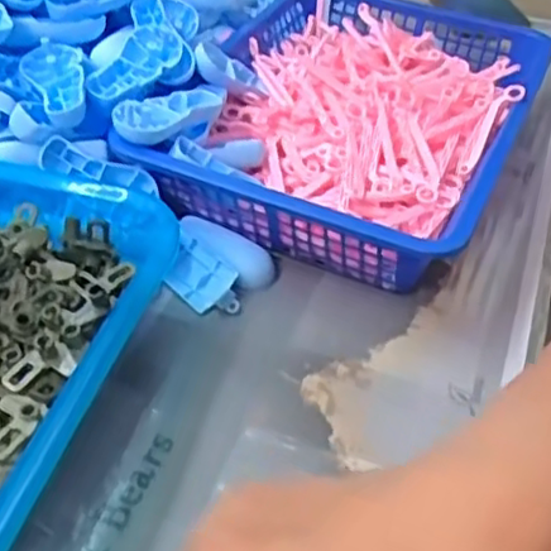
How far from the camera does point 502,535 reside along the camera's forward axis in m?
0.207

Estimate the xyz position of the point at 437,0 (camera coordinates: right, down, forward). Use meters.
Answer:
(0.163, -0.275, 0.761)

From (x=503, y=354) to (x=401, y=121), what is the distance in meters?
0.166

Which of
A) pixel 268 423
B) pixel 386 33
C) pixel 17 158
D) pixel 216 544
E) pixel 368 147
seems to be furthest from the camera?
pixel 386 33

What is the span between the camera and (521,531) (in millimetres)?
207

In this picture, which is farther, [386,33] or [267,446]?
[386,33]

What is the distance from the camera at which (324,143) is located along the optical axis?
50.1 centimetres

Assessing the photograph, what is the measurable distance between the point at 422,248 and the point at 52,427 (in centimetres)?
19.2

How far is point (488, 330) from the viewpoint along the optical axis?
0.433 meters

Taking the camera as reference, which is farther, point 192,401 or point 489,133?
point 489,133

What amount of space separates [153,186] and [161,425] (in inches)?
5.68

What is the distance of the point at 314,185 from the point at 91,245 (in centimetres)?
15.7

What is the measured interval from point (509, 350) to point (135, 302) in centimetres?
19.9

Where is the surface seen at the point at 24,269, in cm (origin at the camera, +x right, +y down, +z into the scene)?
(-11.8, -0.3, 37.5)

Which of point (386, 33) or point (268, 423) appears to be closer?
point (268, 423)

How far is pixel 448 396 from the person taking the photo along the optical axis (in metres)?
0.400

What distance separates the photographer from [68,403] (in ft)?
1.096

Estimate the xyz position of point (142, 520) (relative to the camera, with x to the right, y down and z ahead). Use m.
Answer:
(-0.057, 0.104, 0.347)

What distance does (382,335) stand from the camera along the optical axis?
16.92 inches

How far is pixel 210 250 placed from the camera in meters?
0.459

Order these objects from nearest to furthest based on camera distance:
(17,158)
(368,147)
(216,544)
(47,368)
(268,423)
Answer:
(216,544)
(47,368)
(268,423)
(17,158)
(368,147)

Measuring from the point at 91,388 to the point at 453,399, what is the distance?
0.582 ft

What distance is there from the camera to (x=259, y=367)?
0.408 meters
